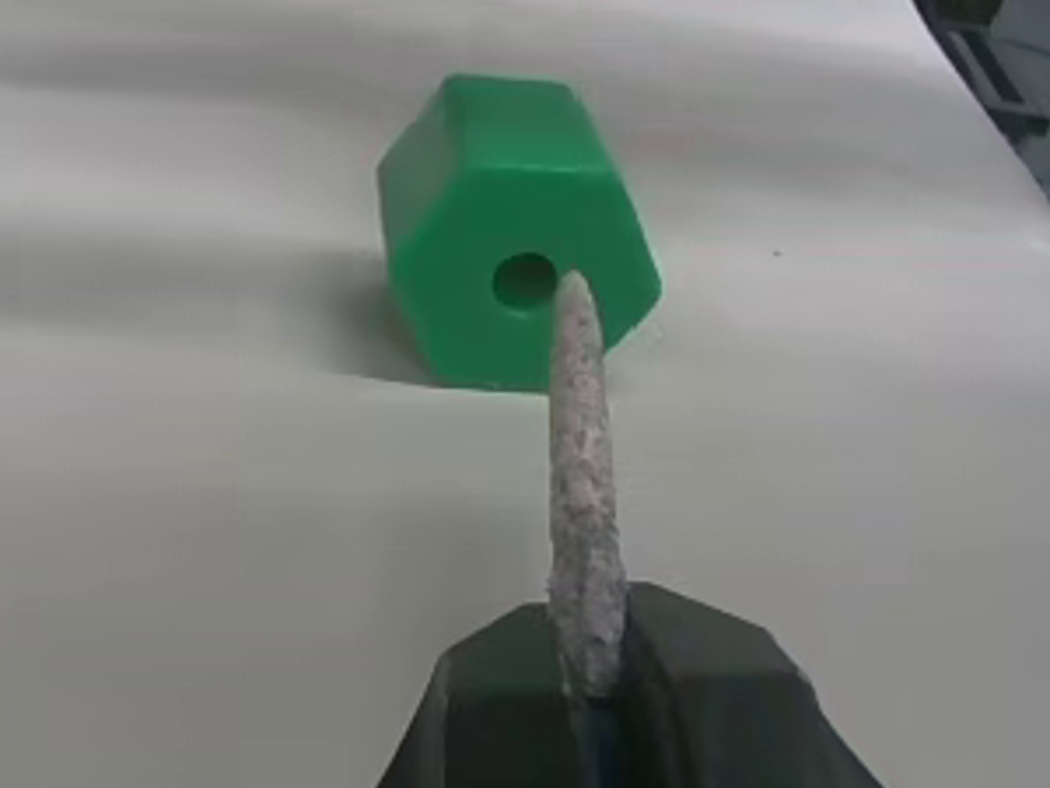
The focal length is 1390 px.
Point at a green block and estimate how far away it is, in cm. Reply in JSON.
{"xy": [502, 183], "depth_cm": 15.2}
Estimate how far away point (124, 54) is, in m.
0.234
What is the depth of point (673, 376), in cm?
17.5
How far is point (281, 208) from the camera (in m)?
0.196
